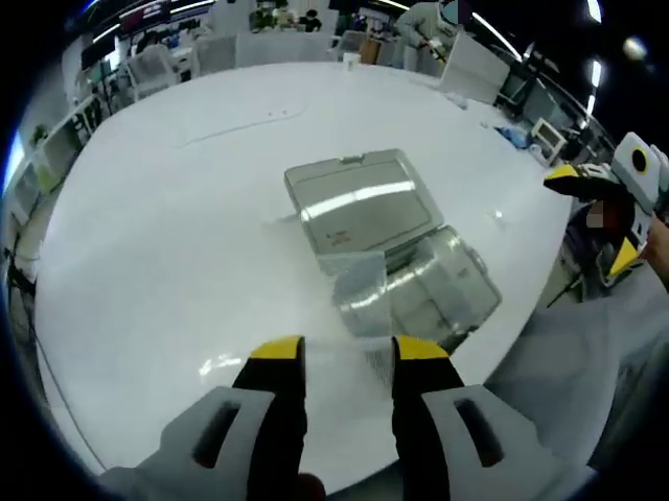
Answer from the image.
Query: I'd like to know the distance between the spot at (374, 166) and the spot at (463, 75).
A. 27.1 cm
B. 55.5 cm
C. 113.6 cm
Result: C.
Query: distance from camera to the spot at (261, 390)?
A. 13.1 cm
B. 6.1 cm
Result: B.
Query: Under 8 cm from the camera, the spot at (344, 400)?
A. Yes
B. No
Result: B.
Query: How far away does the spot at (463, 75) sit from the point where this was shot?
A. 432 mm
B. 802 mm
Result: B.
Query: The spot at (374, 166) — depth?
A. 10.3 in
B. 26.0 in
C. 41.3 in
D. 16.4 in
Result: A.
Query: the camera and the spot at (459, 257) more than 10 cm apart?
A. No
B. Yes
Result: B.
